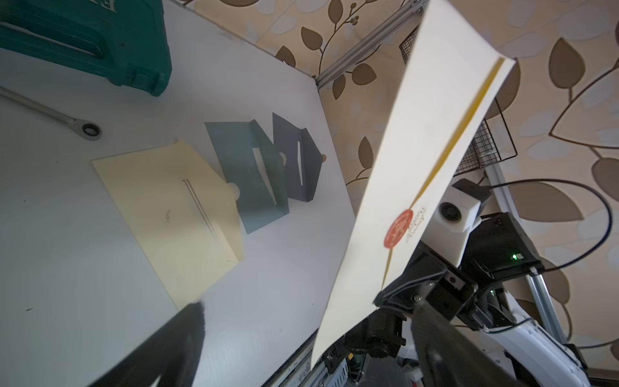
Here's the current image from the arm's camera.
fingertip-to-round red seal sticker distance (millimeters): 86
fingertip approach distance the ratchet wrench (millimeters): 216
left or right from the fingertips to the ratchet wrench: left
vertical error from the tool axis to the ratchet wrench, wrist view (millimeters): 35 up
